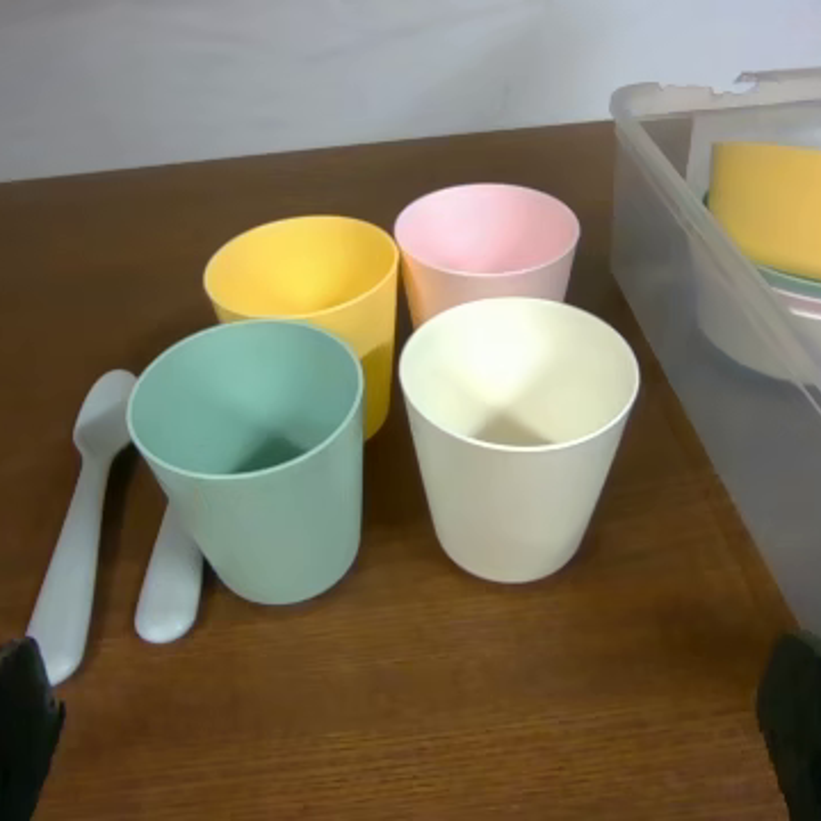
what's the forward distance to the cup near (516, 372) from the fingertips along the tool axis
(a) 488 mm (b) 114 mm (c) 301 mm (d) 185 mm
(d) 185 mm
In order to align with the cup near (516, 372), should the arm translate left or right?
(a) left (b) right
(b) right
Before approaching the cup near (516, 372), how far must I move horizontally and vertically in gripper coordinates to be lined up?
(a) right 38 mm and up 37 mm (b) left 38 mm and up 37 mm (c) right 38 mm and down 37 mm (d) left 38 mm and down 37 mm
(c) right 38 mm and down 37 mm
